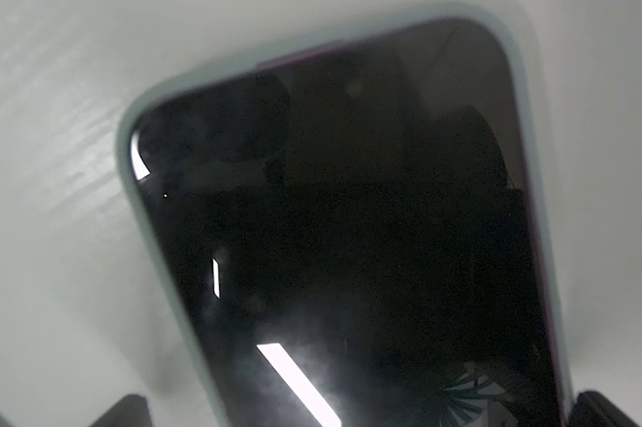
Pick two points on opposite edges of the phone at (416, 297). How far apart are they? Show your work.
Physical size ≈ 8.0 cm
Opposite edges: (185, 334), (551, 276)
Size in pixels = √((551 − 185)² + (334 − 276)²) = 371 px
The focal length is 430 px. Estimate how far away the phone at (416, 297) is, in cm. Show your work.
Depth = focal length × physical size ÷ size in pixels = 430 × 8.0 ÷ 371 = 9.3 cm
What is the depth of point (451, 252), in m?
0.091
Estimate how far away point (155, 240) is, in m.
0.089
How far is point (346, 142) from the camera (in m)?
0.084
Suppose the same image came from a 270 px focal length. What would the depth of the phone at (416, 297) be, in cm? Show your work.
Depth = focal length × physical size ÷ size in pixels = 270 × 8.0 ÷ 371 = 5.8 cm
